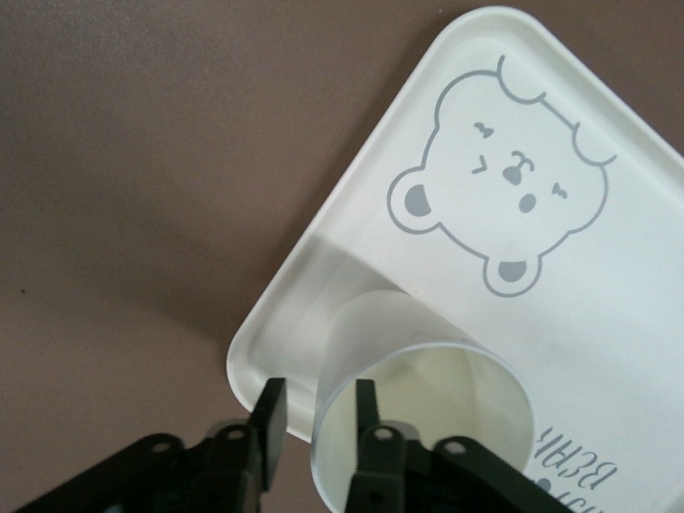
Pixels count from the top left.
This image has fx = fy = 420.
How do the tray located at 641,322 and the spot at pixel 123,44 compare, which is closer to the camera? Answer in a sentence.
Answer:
That would be the spot at pixel 123,44.
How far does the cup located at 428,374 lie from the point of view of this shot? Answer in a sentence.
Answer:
The camera is 0.21 metres from the cup located at 428,374.
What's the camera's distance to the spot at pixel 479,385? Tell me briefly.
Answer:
0.18 metres from the camera.
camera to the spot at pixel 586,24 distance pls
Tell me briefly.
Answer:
Looks like 0.19 metres.
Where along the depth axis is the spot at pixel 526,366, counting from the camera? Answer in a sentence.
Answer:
The spot at pixel 526,366 sits about 0.23 metres away.
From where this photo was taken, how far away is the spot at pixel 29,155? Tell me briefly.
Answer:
Approximately 0.18 metres.
